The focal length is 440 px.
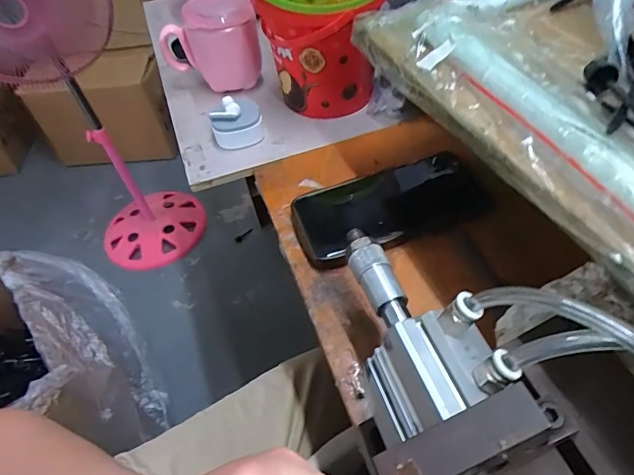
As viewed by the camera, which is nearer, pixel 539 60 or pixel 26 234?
pixel 539 60

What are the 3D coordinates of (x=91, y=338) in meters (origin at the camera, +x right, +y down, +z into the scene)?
(-0.356, 0.160, 0.722)

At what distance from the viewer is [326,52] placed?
0.429 m

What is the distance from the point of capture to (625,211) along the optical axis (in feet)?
0.606

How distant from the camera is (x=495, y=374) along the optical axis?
0.631 feet

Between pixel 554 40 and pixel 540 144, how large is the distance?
12.5 cm

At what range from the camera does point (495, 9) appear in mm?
313

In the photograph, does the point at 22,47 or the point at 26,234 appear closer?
the point at 22,47

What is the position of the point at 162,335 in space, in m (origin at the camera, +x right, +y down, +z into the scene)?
(-0.398, 0.256, 1.177)

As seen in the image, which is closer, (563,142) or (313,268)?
(563,142)

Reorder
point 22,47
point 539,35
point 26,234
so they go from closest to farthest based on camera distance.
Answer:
point 539,35 → point 22,47 → point 26,234

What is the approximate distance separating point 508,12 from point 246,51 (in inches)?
12.15

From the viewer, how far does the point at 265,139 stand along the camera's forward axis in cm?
48.2

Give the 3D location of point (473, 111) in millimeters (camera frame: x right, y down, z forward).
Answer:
(93, -74, 256)

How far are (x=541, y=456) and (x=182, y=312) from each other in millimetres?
1098

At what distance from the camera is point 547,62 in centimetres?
27.1

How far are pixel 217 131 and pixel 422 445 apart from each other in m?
0.376

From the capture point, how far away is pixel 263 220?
1293mm

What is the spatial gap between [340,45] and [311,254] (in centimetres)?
20.8

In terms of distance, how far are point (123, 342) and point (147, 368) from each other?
0.068 meters

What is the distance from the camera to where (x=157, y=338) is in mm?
1178

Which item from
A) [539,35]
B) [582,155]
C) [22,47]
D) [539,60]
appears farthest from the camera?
[22,47]

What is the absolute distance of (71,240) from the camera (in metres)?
1.401
